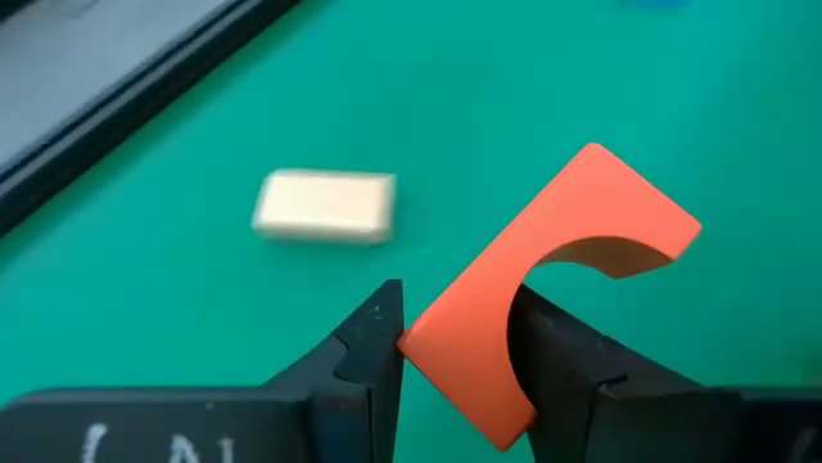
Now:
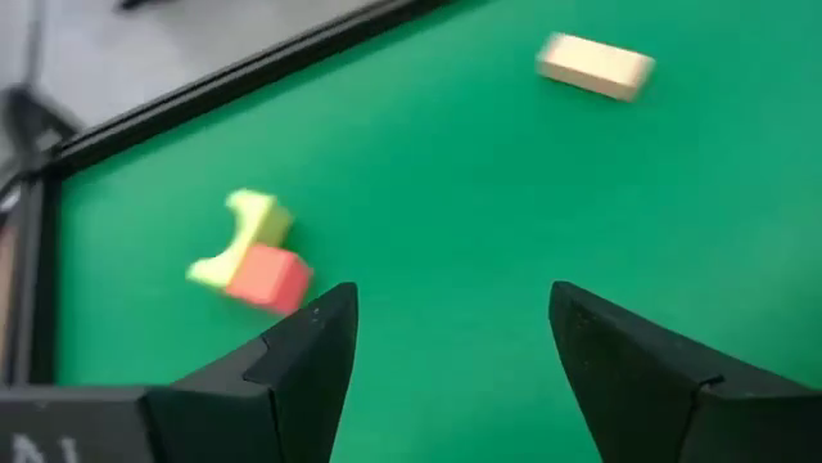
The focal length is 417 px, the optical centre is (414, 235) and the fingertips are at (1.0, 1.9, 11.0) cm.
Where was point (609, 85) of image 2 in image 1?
[355, 235]
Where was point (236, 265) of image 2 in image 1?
out of view
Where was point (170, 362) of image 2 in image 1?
out of view
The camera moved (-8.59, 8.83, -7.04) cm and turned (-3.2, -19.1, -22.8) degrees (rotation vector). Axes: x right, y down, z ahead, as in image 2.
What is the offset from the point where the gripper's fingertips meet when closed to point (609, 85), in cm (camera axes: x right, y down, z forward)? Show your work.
Same point in image 1: (355, 235)
Lens distortion: small
Corrected for the turn = (355, 235) rotated by (3.2, 19.1, 22.8) degrees = (501, 217)
Shift in y = 217 − 85 = 132 px
Pixels from centre = 217 − 235 = -18 px
Depth = (focal length × move down − pixels from centre × move ahead) ÷ shift = (417 × 8.83 − (-18) × (-7.04)) ÷ 132 = (3682.11 − 126.72) ÷ 132 = 3555.39 ÷ 132 = 26.9 cm
Right of the camera ≈ 12.7 cm
Down from the camera ≈ -9.8 cm
From the fingertips = (right, down, depth) − fingertips = (12.7, -9.8, 26.9) − (1.0, 1.9, 11.0) = (11.7, -11.7, 15.9) cm
Is that point where the fingertips would close? no
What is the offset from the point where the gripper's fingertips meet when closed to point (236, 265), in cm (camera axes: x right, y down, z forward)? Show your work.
Same point in image 1: out of view, so can't triangulate
Depth by eye ≈ 24.5 cm
Right of the camera = (x − centre x) × depth ÷ focal length = (236 − 414) × 24.5 ÷ 417 = -10.5 cm
Down from the camera = (y − centre y) × depth ÷ focal length = (265 − 235) × 24.5 ÷ 417 = 1.8 cm
From the fingertips = (right, down, depth) − fingertips = (-10.5, 1.8, 24.5) − (1.0, 1.9, 11.0) = (-11.5, -0.1, 13.5) cm
Is that point where the fingertips would close? no
